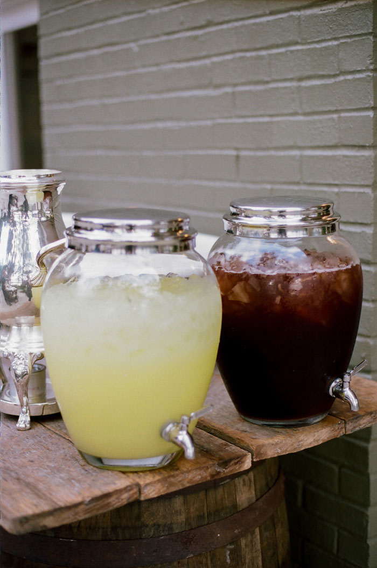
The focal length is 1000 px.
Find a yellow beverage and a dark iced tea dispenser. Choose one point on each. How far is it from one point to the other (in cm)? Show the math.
Yellow beverage: at (130, 357), depth ≈ 127.0 cm
Dark iced tea dispenser: at (287, 310), depth ≈ 138.9 cm
Gap across the image ≈ 21.9 cm
Depth gap = 138.9 - 127.0 = 11.9 cm
Total distance = sqrt(gap across the image^2 + depth gap^2) = sqrt(21.9^2 + 11.9^2) = 24.9 cm
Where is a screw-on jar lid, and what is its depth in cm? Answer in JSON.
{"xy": [130, 230], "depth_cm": 127.0}
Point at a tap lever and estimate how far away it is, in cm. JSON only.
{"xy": [345, 388], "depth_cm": 145.7}
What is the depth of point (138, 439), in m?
1.32
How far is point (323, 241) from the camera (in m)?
1.42
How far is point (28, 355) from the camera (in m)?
1.47
